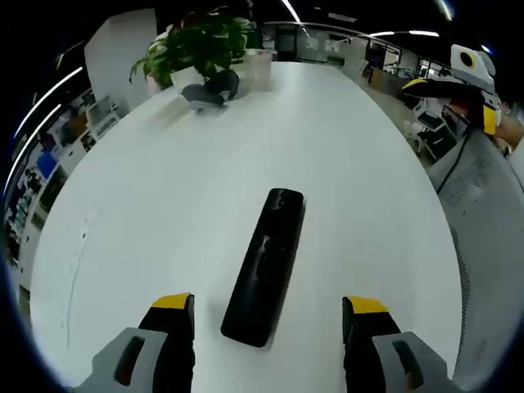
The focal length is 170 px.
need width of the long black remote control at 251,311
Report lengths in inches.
1.6 in wide.
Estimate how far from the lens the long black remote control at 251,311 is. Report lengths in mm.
About 119 mm.
